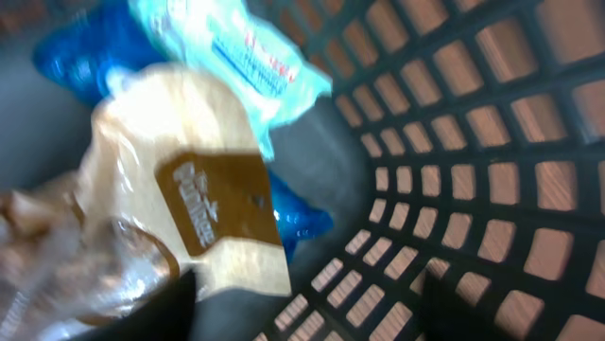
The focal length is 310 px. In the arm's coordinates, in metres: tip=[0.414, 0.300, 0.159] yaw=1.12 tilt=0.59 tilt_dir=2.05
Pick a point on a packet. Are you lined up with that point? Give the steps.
Packet: at (211, 36)
Spot straight below the gripper: (232, 218)
Gap right in the picture ≈ -0.019 m
Gap up in the picture ≈ 0.115 m
Picture right, in the arm's axes = (cos(yaw), sin(yaw)) = (cos(1.12), sin(1.12)) = (0.436, 0.900)
Picture up, in the arm's axes = (-sin(yaw), cos(yaw)) = (-0.900, 0.436)
Move = gap right × picture right + gap up × picture up = -0.019 × (0.436, 0.900) + 0.115 × (-0.900, 0.436) = (-0.112, 0.033) m
New position = tip + move = (0.414, 0.300) + (-0.112, 0.033) = (0.302, 0.333) m
Length of the move = √((-0.112)² + 0.033²) = 0.117 m
Lined up (within 0.02 m)? 0.117 ≥ 0.02, so no
